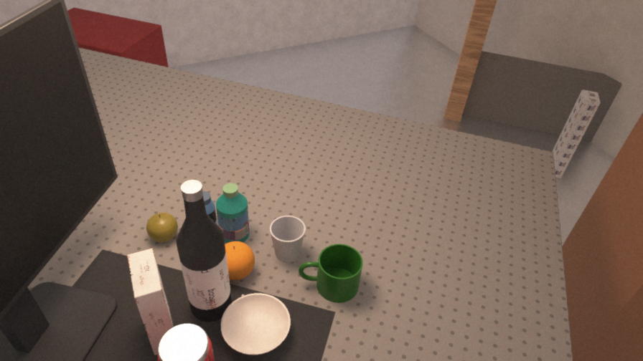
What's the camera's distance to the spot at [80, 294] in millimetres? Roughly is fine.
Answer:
878mm
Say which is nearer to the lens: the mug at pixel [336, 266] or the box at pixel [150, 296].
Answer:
The box
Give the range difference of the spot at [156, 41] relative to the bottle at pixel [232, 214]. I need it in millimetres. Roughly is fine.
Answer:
851mm
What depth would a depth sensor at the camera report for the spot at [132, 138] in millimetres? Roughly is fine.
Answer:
1258mm
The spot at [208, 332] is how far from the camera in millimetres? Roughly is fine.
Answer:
845mm
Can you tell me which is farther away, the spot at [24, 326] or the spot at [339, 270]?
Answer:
The spot at [339, 270]
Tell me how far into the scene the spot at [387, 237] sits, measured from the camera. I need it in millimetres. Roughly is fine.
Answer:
1043mm
